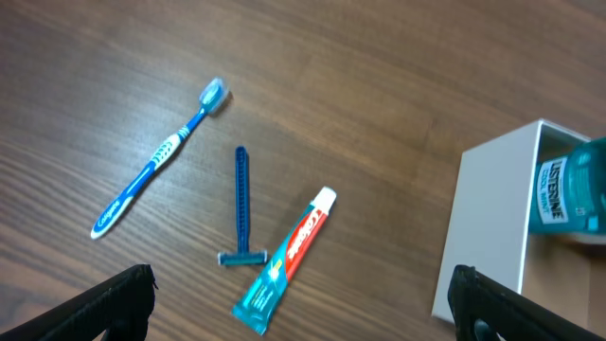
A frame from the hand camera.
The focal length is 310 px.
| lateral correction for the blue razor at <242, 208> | Left. |
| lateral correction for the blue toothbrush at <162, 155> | Left. |
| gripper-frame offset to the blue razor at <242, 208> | 5.8 cm to the left, 9.1 cm down, 18.0 cm forward. |
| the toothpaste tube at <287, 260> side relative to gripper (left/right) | Left. |
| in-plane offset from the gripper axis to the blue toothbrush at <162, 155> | 13.3 cm to the left, 4.3 cm down. |
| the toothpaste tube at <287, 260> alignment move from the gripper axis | 1.4 cm to the left, 12.5 cm down. |
